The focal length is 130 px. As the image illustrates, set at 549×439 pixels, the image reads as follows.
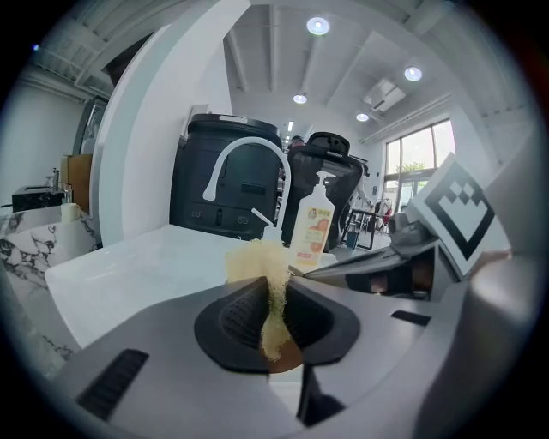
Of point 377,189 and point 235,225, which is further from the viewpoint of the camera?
point 377,189

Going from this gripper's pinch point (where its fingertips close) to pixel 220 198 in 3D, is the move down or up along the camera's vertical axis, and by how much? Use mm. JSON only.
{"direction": "up", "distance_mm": 135}

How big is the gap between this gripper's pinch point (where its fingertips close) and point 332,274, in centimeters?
4.7

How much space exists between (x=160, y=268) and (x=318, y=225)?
49.4cm

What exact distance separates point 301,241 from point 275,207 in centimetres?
36.7

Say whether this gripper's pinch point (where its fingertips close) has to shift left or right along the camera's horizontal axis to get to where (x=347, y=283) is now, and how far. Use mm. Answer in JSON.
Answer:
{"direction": "right", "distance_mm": 57}

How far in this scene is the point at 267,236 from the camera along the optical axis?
382 mm

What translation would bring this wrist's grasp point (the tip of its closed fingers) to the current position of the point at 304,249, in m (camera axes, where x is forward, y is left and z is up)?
(0.262, -0.086, -0.049)

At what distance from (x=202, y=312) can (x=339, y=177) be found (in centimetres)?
88.5

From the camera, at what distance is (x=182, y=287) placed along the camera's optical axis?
272mm

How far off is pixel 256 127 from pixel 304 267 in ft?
1.963

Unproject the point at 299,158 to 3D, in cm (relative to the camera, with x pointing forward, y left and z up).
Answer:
(73.7, -16.5, 35.0)

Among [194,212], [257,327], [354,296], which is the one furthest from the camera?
[194,212]

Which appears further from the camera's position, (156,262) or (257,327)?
(156,262)

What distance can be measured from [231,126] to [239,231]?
1.634 ft

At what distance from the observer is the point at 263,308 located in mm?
95

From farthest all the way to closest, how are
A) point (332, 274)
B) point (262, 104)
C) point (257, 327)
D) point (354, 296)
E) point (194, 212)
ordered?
point (262, 104) → point (194, 212) → point (332, 274) → point (257, 327) → point (354, 296)

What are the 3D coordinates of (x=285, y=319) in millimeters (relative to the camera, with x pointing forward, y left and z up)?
(95, -11, -91)

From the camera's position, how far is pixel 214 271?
1.210 ft

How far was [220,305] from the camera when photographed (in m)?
0.061

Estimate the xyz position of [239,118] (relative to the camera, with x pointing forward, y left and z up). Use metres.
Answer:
(0.482, 0.144, 0.428)

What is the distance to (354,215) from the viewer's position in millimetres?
2556

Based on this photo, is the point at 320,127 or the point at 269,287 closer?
the point at 269,287

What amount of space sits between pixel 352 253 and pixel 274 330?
8.495 feet

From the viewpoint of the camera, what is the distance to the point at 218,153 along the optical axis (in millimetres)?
550

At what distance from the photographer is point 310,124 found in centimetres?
489.2

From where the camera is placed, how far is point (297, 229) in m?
0.384
